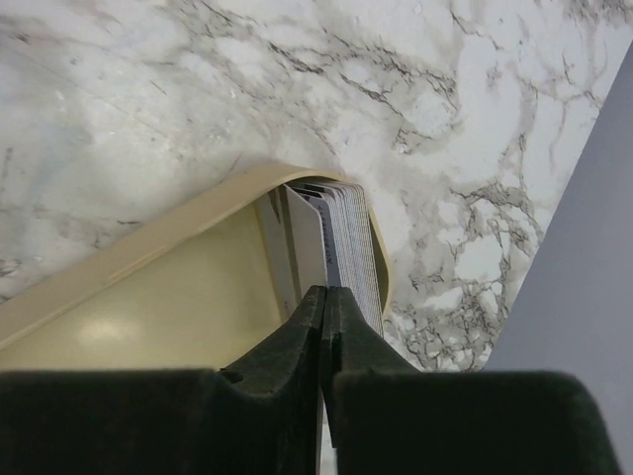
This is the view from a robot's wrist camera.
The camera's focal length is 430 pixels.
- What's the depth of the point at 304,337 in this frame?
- 94 millimeters
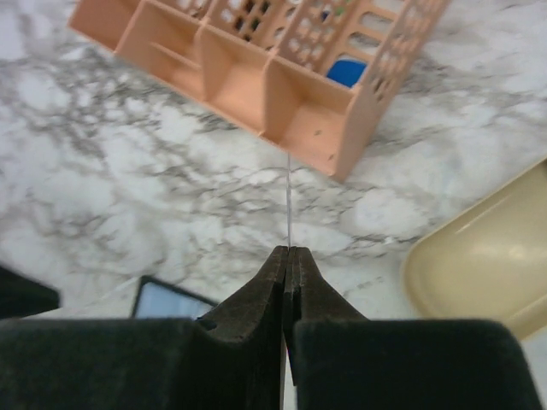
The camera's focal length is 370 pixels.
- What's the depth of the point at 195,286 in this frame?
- 413 millimeters
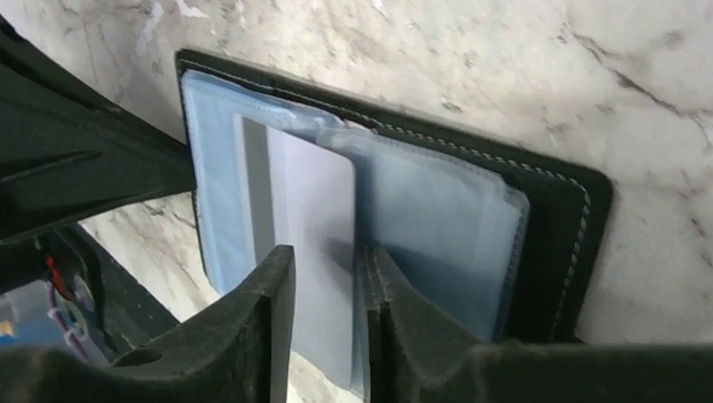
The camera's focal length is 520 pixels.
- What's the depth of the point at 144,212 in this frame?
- 278 millimeters
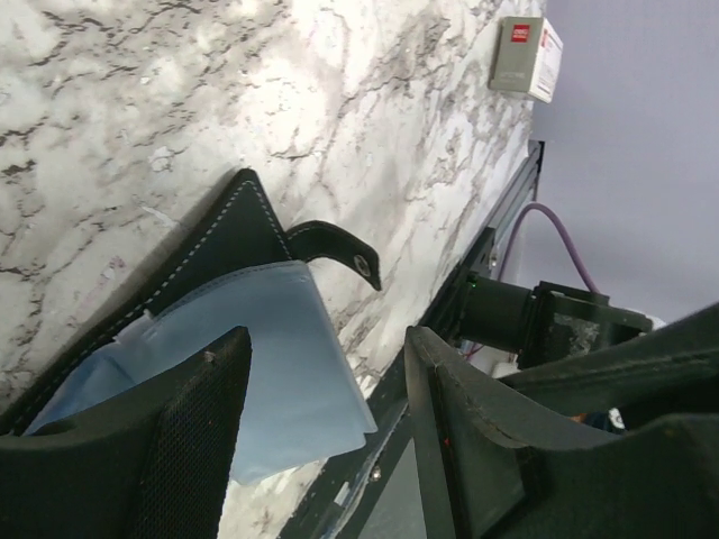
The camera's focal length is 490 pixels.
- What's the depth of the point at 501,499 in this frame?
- 61 millimeters
